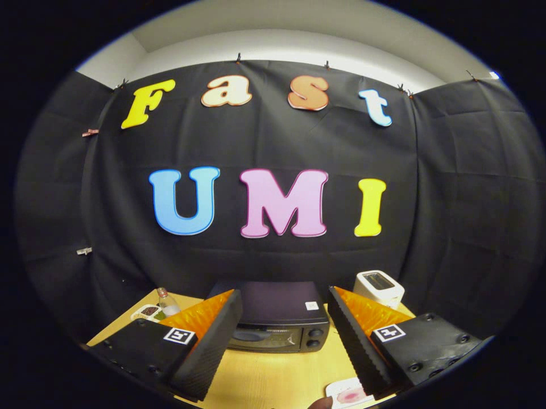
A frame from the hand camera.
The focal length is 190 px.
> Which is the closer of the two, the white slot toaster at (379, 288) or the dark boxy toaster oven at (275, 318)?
dark boxy toaster oven
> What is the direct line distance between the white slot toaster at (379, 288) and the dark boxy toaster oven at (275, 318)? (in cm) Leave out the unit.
37.2
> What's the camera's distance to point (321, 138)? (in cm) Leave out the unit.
75.8
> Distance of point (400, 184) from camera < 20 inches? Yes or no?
No
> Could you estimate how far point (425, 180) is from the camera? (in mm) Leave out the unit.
776
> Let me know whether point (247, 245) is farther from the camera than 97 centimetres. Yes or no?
No
